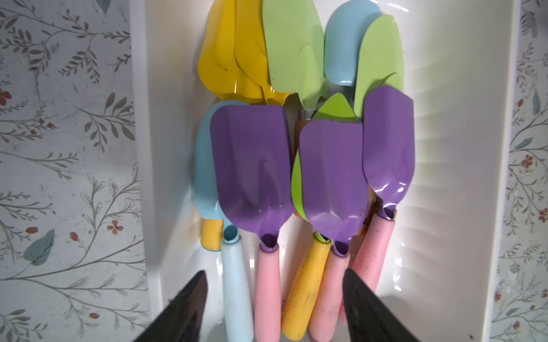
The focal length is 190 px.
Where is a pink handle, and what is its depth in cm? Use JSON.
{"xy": [267, 283], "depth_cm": 15.3}
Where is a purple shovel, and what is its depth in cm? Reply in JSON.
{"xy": [335, 196], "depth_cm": 14.3}
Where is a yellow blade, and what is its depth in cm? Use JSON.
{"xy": [223, 77], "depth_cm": 14.3}
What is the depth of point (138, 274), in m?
0.176
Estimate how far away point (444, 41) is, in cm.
17.1
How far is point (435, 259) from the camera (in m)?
0.185
